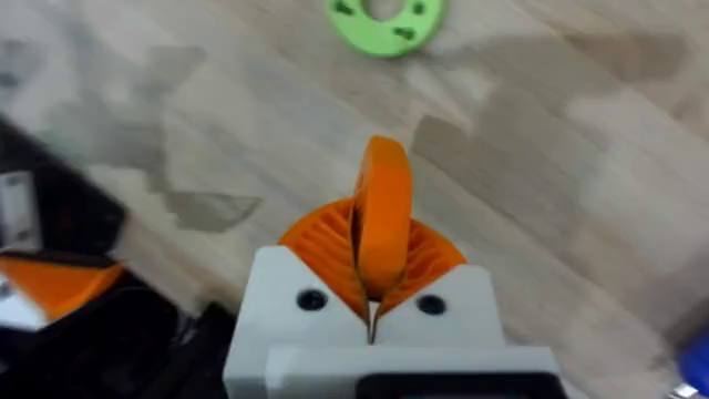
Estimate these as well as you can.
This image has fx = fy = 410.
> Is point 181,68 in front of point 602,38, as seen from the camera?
no
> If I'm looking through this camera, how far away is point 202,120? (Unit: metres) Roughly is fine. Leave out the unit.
0.39
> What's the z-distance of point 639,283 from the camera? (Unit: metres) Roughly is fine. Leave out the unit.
0.34
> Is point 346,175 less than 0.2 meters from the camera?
no
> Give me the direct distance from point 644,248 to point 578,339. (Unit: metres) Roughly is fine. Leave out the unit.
0.10
